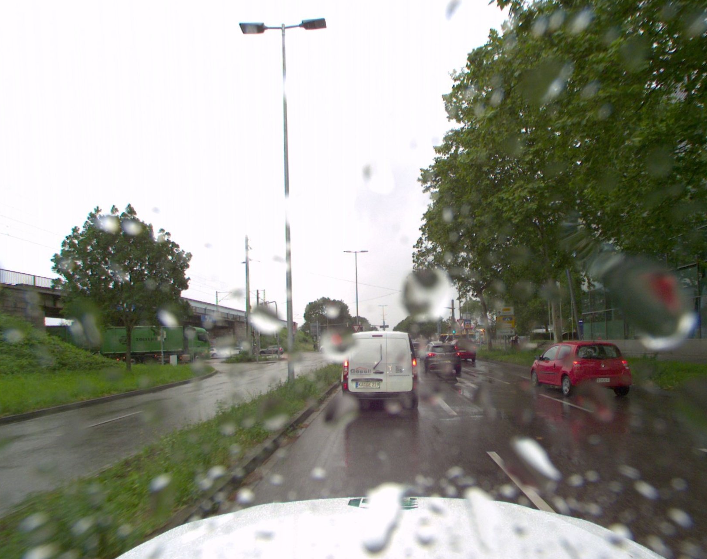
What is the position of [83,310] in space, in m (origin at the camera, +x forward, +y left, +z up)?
(20.99, 12.94, -1.60)

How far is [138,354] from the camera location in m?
41.8

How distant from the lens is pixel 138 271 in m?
21.7

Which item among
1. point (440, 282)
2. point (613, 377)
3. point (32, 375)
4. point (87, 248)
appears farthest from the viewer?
point (440, 282)

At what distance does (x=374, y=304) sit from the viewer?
29.7 feet

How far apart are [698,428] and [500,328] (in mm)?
26723

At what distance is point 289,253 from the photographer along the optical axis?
11812 mm

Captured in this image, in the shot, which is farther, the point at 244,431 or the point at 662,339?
the point at 662,339

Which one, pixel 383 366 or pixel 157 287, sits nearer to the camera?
pixel 383 366

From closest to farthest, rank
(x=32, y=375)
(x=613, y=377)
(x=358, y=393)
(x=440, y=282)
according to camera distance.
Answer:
(x=358, y=393) < (x=613, y=377) < (x=32, y=375) < (x=440, y=282)

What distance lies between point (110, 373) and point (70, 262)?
21.2 ft

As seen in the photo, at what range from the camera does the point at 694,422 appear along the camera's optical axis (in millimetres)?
6846

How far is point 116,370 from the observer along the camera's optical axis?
23.4m

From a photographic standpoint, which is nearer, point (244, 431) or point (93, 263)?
point (244, 431)

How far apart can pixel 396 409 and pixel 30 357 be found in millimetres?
21257

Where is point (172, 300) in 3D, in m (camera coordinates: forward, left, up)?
(22.08, 9.18, -1.19)

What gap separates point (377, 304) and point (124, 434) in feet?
18.2

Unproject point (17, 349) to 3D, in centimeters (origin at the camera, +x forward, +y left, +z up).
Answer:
(2157, 1659, -352)

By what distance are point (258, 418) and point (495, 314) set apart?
28791 mm

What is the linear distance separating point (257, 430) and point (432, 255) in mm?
33167

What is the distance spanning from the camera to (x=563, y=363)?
434 inches

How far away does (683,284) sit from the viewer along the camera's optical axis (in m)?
38.7

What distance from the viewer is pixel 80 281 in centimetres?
2197
